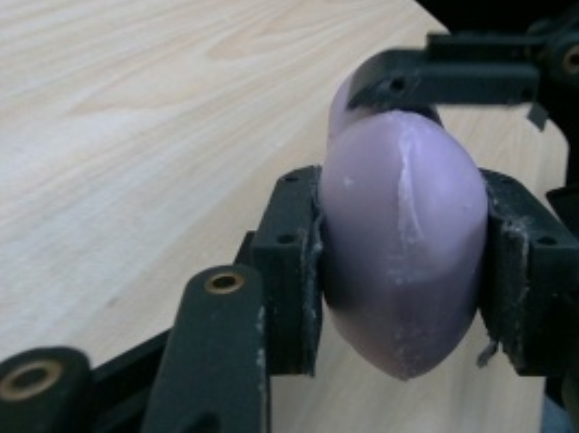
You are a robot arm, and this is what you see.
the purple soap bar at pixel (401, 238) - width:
2.9 cm
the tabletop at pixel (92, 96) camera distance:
20.8 cm
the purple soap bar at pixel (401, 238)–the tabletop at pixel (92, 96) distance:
18.6 cm
